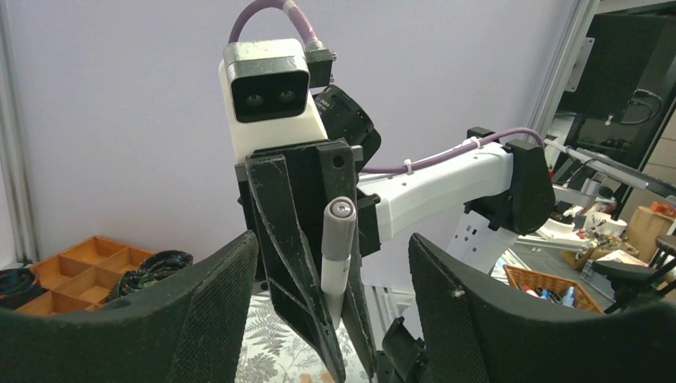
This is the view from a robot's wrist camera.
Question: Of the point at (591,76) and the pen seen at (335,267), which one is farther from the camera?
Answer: the point at (591,76)

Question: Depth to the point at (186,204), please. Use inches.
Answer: ~29.2 in

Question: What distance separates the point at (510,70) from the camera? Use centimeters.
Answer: ~68.9 cm

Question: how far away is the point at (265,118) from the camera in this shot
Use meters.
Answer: ~0.207 m

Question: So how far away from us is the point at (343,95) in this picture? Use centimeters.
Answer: ~28.8 cm

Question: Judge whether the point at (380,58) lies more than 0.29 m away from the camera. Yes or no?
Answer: yes

